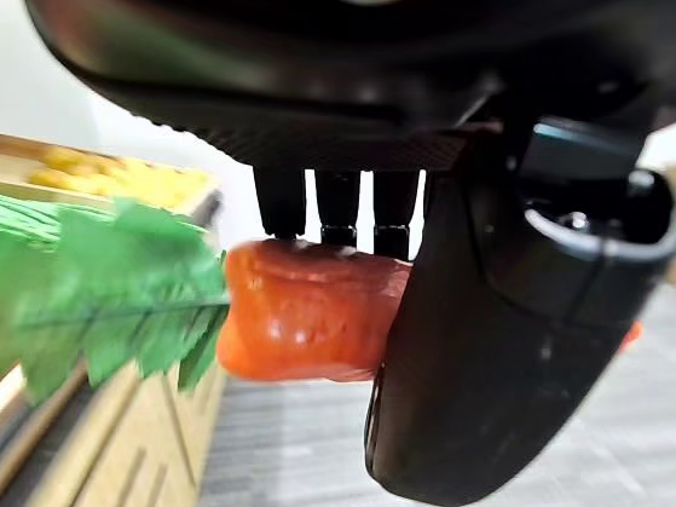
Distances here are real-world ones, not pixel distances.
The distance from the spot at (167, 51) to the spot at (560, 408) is 8.4 cm.
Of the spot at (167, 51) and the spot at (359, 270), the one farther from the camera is the spot at (359, 270).
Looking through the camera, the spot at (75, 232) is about 8.7 cm away.
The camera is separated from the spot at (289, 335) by 9.6 cm.
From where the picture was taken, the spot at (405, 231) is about 14.6 cm away.
